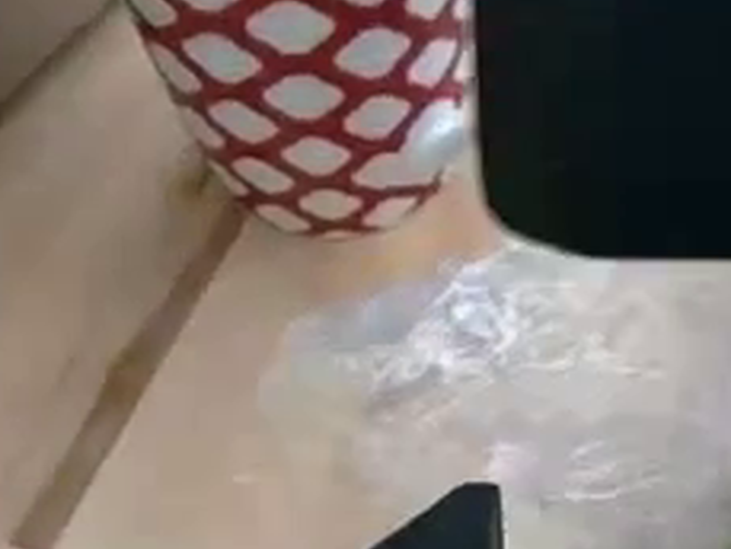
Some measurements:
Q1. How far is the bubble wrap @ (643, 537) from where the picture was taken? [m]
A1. about 0.193 metres

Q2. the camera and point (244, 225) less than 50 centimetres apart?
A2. yes

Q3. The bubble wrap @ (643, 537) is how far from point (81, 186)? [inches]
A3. about 6.6 inches

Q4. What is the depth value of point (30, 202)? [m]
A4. about 0.279 metres

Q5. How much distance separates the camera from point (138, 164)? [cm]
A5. about 28.4 centimetres

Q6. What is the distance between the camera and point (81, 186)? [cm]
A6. about 28.1 centimetres

